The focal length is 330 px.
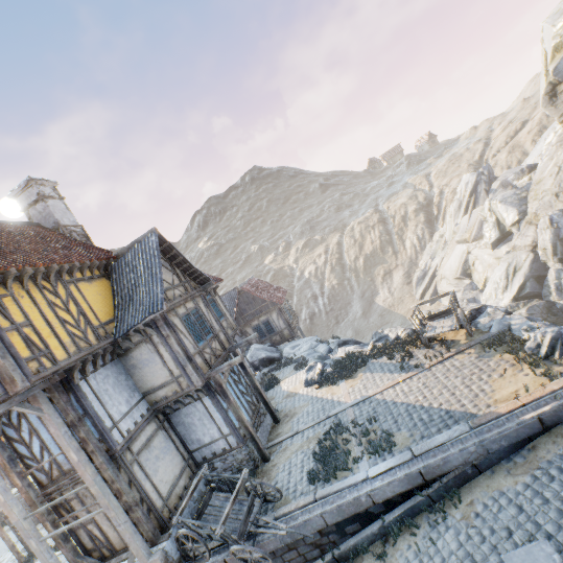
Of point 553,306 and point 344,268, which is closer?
point 553,306

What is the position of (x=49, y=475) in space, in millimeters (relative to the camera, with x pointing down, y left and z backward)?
(6070, 7238, -10181)

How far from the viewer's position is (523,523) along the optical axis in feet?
22.9

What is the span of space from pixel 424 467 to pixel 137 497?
27.8 feet

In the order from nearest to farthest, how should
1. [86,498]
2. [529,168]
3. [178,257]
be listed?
1. [86,498]
2. [178,257]
3. [529,168]

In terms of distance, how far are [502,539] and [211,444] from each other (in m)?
9.50

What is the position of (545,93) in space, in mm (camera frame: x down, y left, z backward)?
(-16010, -22535, -29265)

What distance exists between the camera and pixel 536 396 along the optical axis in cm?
856

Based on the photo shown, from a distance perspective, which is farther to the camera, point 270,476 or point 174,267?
point 174,267

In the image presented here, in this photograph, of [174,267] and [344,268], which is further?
[344,268]

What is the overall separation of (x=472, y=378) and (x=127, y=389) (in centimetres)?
1170

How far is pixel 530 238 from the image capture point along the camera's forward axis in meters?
29.6

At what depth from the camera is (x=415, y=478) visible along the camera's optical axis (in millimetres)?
8572

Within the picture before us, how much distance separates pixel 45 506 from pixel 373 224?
61.4 m

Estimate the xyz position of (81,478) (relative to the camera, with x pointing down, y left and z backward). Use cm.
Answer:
(599, 605, -990)

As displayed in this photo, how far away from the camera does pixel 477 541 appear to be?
728cm

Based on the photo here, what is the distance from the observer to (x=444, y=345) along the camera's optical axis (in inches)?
528

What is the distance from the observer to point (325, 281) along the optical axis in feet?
195

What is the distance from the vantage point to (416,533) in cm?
830

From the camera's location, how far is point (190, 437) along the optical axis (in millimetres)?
12989

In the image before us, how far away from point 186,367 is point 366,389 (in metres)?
7.30

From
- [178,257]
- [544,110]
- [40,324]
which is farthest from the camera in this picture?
[544,110]

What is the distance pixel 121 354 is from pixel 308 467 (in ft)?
25.3
